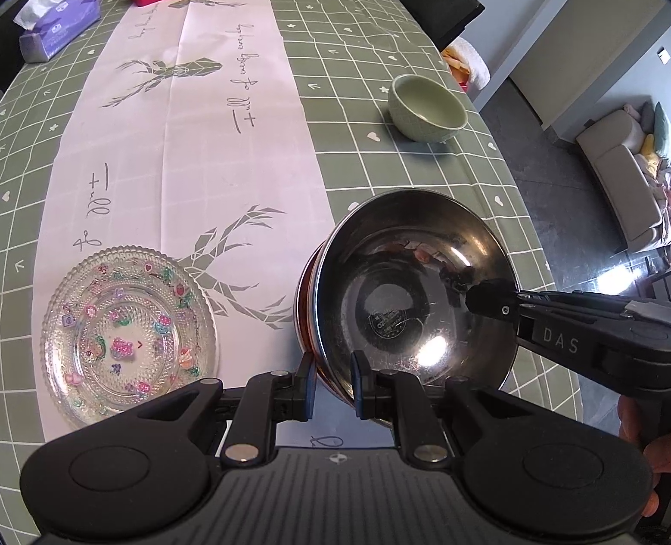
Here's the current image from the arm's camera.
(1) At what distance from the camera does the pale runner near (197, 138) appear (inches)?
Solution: 11.5
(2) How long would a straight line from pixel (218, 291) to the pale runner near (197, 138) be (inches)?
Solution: 6.6
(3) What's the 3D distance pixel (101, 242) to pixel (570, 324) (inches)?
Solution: 13.0
